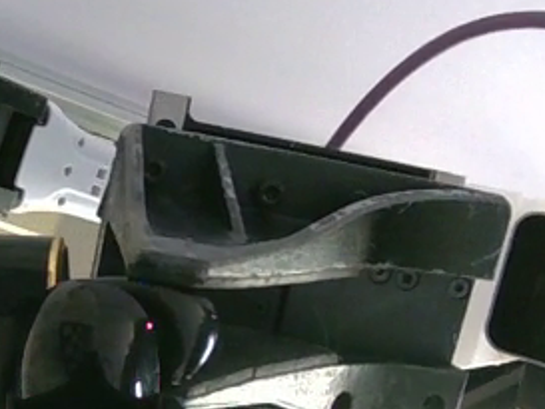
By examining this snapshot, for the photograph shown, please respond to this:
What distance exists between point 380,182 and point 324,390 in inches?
2.41

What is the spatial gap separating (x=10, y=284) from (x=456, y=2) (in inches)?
27.11

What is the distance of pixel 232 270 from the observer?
0.163 metres

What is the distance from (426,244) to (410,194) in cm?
1.4

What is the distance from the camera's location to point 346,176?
0.776 ft

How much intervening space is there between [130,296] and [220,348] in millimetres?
34

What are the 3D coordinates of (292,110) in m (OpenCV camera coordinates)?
(0.015, -0.091, 0.882)

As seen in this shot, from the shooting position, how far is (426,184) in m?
0.249

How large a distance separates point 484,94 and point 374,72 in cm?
10.6

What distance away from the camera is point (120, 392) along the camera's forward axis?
0.127 m

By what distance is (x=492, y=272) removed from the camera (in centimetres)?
23.8

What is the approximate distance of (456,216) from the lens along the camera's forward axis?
0.228 m

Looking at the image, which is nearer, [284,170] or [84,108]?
[284,170]

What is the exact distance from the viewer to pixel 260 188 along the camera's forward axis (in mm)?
227

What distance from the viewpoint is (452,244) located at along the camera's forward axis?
0.751 feet

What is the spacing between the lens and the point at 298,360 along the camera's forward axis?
0.638ft

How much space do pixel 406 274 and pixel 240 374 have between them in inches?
3.10

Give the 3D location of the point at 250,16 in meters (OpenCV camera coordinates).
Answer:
(-0.023, -0.164, 0.790)

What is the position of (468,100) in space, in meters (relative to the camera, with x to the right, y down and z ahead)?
(0.178, -0.095, 0.872)
